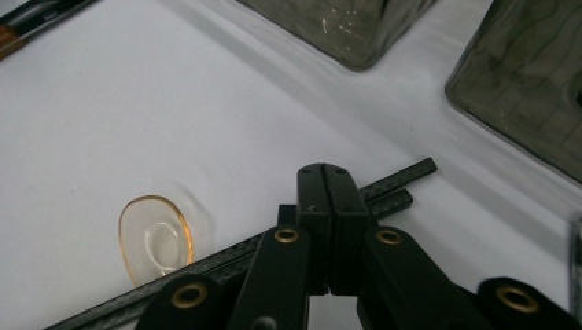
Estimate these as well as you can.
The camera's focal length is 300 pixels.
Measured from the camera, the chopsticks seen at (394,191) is 12.2 cm away.
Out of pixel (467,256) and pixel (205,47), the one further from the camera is pixel (205,47).
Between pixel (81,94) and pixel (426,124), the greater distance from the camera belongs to pixel (81,94).
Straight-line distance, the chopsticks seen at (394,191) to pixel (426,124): 3.5 cm.
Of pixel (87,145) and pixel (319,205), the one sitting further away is pixel (87,145).
